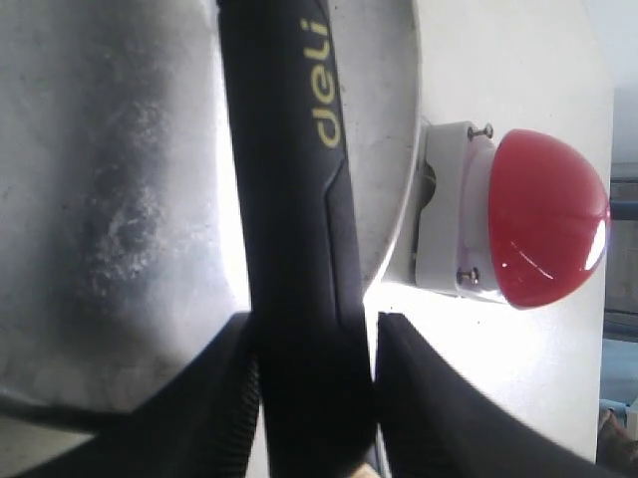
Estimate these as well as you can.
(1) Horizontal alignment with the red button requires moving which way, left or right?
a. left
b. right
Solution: b. right
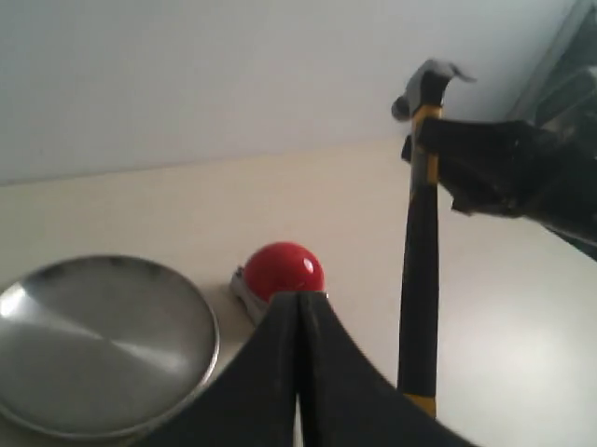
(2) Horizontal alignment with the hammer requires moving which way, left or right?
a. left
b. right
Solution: b. right
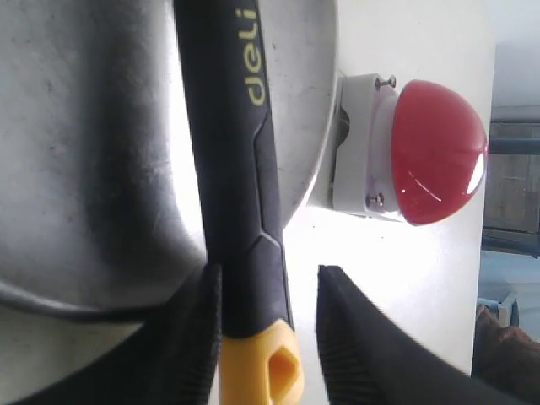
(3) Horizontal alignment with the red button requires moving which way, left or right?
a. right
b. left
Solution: a. right
